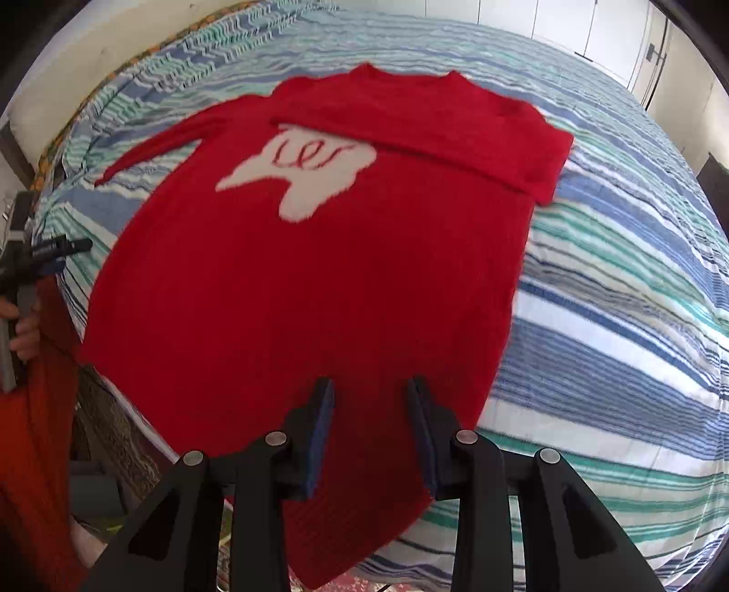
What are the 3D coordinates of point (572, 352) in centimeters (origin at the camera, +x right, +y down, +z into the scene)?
(11.0, 2.2, 12.1)

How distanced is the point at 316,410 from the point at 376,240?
0.10 metres

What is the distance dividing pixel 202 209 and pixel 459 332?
0.674ft

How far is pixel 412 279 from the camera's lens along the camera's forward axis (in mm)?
141

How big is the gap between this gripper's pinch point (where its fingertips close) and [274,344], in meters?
0.05

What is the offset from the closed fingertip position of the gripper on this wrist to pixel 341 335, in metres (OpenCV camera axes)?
(-0.014, -0.025, 0.002)

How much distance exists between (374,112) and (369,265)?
0.633 ft

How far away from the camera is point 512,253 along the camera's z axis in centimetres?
14.7

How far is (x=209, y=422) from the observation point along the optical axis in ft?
0.39

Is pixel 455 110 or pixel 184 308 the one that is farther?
pixel 455 110

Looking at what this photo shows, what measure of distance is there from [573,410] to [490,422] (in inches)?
1.96

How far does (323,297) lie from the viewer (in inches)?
5.52

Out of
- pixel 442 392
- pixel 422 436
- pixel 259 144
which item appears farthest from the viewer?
pixel 259 144

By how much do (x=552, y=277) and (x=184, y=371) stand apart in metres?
0.22

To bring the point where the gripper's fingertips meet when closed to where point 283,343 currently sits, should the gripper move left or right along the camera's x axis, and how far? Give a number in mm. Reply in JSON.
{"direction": "left", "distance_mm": 43}

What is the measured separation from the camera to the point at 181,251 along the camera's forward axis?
0.17 meters

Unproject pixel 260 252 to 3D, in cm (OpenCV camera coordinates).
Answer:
(-6.5, -3.5, 15.6)

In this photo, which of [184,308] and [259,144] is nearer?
[184,308]

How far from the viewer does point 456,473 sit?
66 millimetres

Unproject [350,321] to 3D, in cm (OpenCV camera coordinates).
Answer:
(-0.9, 0.5, 13.4)

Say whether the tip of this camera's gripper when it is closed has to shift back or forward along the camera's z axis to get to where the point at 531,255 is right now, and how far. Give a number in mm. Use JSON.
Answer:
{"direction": "forward", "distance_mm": 21}

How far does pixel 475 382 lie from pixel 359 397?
0.174ft

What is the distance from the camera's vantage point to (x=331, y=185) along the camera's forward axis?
181 millimetres

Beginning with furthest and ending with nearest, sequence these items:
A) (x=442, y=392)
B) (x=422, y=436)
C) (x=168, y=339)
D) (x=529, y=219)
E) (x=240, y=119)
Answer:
(x=240, y=119), (x=529, y=219), (x=168, y=339), (x=442, y=392), (x=422, y=436)

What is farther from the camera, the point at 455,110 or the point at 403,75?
the point at 403,75

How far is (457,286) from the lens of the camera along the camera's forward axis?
13.7 centimetres

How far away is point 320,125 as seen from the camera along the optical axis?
22.4 cm
